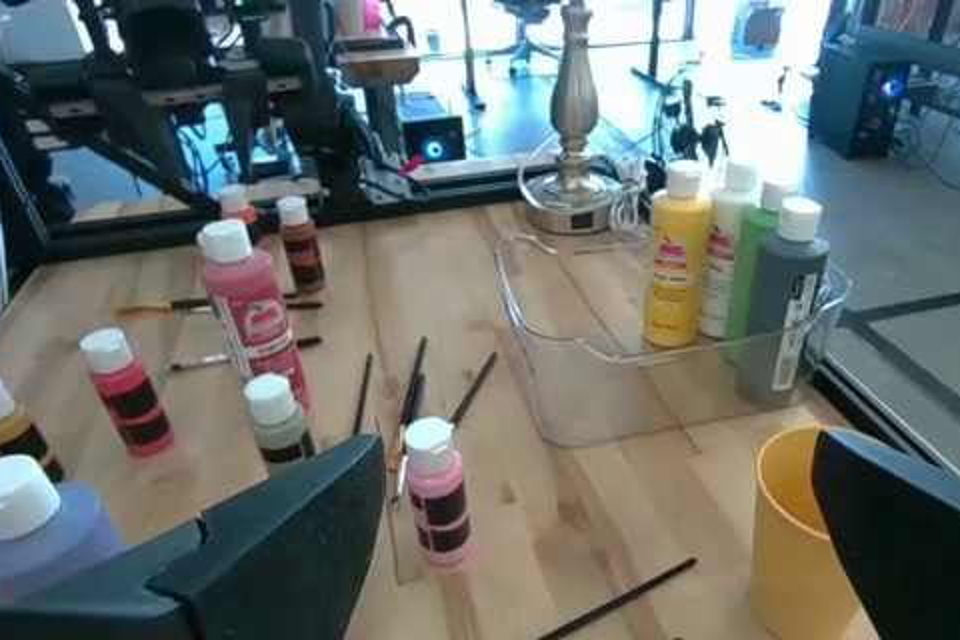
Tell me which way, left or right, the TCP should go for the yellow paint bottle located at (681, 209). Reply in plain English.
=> To center on the yellow paint bottle located at (681, 209), the arm must translate right.
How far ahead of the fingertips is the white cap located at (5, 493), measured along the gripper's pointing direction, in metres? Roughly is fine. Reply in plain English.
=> The forward offset of the white cap located at (5, 493) from the gripper's fingertips along the tool axis is 0.12 m.
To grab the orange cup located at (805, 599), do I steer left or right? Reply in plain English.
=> From the hand's current position, the orange cup located at (805, 599) is to the right.
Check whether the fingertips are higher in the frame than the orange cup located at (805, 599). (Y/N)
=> Y.
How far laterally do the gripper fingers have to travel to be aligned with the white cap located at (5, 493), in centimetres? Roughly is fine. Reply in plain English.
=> Lining my fingers up with the white cap located at (5, 493) takes a sideways move of 22 cm left.
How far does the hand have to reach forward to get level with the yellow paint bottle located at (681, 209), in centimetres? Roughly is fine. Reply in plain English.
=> The yellow paint bottle located at (681, 209) lies ahead of the gripper tips, along the gripper axis, by 43 cm.
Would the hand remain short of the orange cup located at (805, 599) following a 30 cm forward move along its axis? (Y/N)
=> N
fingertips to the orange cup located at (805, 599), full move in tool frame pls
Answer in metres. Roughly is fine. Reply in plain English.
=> The fingertips will meet the orange cup located at (805, 599) after a gripper-frame move of 0.12 m right, 0.18 m down and 0.17 m forward.
